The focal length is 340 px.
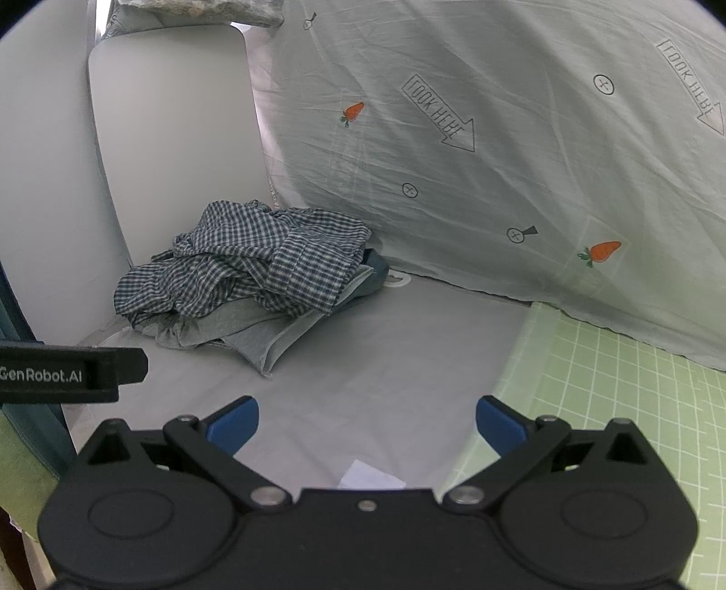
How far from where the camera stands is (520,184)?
389 mm

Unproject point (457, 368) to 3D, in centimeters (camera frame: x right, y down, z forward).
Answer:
(9.7, 5.7, 36.1)

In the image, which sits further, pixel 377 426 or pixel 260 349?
pixel 260 349

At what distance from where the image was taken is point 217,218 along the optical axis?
48.0 centimetres

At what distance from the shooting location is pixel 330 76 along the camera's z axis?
1.596 ft

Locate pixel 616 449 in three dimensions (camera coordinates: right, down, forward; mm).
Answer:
(68, 37, 69)

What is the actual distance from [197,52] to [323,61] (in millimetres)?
306

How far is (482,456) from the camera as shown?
26.7 cm

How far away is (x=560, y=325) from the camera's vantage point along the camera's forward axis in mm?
423

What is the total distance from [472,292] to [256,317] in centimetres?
31.0

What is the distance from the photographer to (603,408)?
0.30 meters

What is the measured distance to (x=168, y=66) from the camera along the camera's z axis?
454mm

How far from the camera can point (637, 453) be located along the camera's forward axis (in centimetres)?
6.0

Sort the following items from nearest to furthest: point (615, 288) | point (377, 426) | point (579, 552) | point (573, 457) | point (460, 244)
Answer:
1. point (579, 552)
2. point (573, 457)
3. point (377, 426)
4. point (615, 288)
5. point (460, 244)

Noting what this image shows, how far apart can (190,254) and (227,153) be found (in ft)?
1.14

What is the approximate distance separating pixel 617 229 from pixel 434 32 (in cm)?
35.5

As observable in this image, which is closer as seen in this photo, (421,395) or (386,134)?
(421,395)

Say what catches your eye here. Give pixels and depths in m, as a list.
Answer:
- pale sheet (522, 150): 0.359 m
- grey cloth (262, 337): 0.414 m
- green gridded mat (626, 390): 0.313 m
